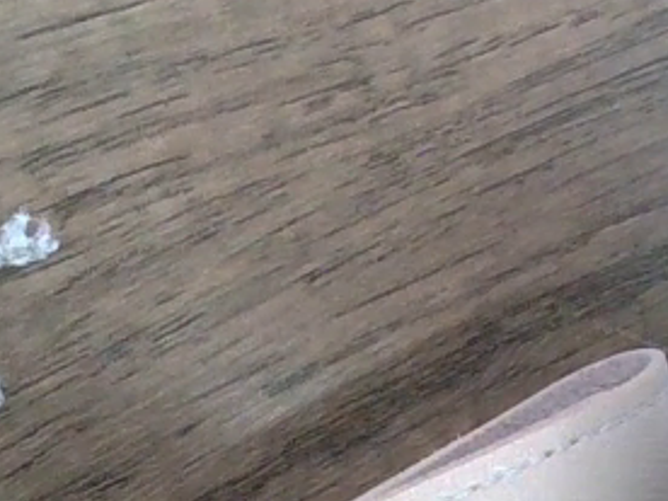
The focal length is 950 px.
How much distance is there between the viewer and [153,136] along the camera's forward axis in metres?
0.106

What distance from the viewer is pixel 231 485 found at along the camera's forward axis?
0.106 meters

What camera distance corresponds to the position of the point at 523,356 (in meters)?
0.117

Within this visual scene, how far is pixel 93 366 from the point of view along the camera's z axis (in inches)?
4.02

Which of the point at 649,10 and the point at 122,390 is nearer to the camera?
the point at 122,390

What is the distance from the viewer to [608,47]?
0.123m

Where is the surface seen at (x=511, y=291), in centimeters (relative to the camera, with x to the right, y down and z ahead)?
(2.2, 0.5, 11.7)

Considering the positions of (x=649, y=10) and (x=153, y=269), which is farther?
(x=649, y=10)

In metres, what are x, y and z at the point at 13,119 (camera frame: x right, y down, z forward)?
(-0.033, -0.013, 0.101)

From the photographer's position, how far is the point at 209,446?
0.345 feet

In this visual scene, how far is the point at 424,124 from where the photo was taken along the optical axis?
0.115 metres

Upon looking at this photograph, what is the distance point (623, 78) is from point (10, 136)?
0.075 metres

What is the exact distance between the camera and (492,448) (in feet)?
0.338

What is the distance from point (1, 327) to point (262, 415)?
1.16 inches

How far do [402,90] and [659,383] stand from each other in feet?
0.151

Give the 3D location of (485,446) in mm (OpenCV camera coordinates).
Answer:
(18, 24, 112)

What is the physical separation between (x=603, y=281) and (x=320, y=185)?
1.56 inches

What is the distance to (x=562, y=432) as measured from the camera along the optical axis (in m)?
0.104

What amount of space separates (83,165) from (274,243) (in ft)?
0.073

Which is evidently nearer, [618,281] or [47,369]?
[47,369]

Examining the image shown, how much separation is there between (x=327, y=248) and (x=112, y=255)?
0.024 m
